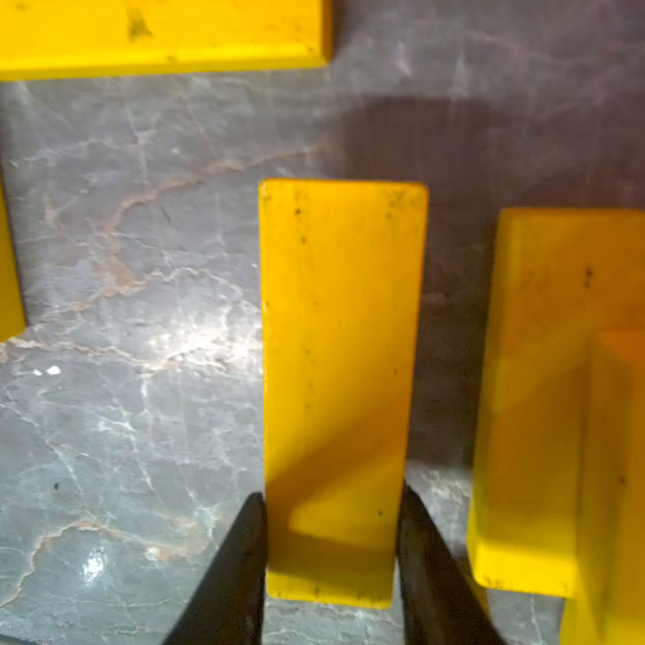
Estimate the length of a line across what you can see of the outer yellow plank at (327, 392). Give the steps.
Actual size ≈ 2.9 cm
Edge pixels: (264, 390), (410, 395)
Size in pixels = √((410 − 264)² + (395 − 390)²) = 146 px
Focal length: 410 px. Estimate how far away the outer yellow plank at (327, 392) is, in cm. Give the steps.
Depth = focal length × actual size ÷ size in pixels = 410 × 2.9 ÷ 146 = 8.1 cm
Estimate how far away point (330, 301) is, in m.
0.077
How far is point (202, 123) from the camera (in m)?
0.102
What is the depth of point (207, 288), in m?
0.112
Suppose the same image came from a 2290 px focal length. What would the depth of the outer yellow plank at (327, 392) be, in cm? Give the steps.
Depth = focal length × actual size ÷ size in pixels = 2290 × 2.9 ÷ 146 = 45.5 cm
